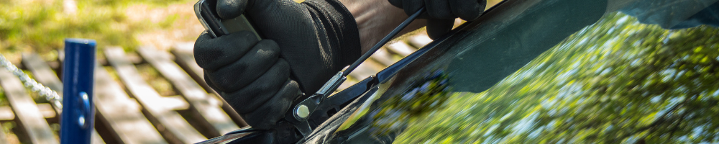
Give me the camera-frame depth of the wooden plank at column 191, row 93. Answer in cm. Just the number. 217.8
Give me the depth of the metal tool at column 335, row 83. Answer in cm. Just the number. 81.9
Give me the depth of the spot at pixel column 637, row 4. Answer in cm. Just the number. 68.4
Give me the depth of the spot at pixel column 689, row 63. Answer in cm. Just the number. 63.5
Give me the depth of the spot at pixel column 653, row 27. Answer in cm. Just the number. 66.0
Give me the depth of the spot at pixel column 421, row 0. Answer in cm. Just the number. 87.6
